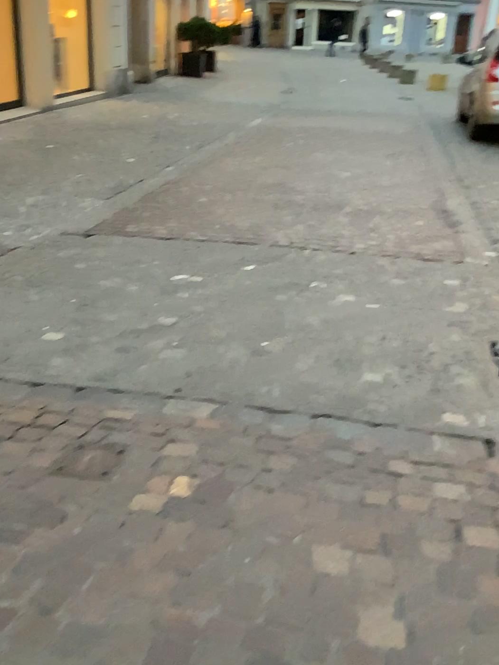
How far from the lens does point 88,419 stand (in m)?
2.68

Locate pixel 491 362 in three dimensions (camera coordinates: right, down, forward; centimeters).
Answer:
(108, 13, 334)

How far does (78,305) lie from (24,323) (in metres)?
0.33

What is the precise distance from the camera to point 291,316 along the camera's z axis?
12.3 ft

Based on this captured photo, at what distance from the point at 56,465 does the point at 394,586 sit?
112cm

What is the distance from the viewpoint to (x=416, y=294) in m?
4.15

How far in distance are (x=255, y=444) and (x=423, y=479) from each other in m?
0.57

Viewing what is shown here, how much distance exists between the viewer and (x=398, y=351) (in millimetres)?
3388

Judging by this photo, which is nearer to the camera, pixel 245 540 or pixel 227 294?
pixel 245 540

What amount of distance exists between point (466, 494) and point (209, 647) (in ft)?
3.36

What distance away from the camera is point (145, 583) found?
188 cm

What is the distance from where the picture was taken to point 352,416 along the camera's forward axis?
278 cm

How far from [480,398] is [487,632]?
4.42ft

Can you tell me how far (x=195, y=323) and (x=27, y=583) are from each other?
6.25 ft

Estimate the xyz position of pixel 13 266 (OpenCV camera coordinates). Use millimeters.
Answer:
(-1404, -394, 4532)

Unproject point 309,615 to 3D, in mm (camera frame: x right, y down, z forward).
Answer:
(144, 682, 1797)

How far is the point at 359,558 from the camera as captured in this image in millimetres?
2007

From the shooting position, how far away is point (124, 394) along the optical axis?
9.44ft

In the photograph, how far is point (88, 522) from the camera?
2.11 m
